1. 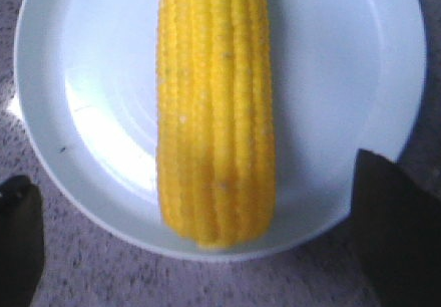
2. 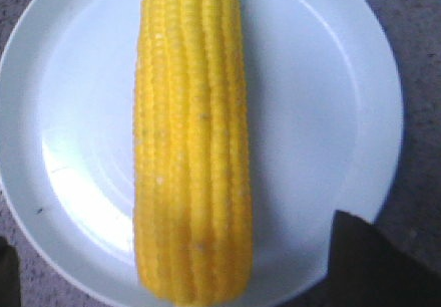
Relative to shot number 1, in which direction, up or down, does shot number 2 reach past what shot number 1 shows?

Up

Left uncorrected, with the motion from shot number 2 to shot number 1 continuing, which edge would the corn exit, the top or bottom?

Top

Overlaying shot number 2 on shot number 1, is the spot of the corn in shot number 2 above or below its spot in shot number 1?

Below

